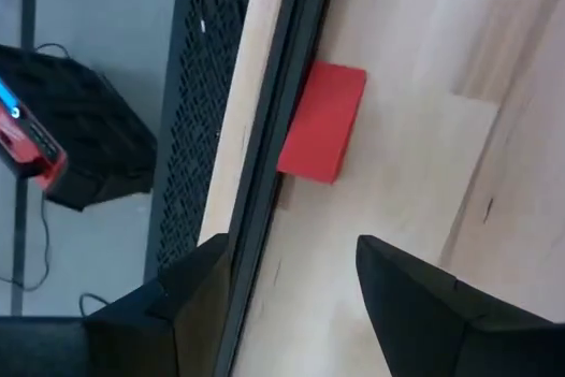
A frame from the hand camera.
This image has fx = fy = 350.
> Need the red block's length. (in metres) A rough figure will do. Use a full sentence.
The real-world length of the red block comes to approximately 0.06 m.
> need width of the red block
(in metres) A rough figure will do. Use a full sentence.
To fit around the red block, the fingers should spread 0.03 m.
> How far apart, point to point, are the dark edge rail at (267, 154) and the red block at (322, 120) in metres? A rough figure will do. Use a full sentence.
A string stretched from the dark edge rail to the red block would measure 0.03 m.
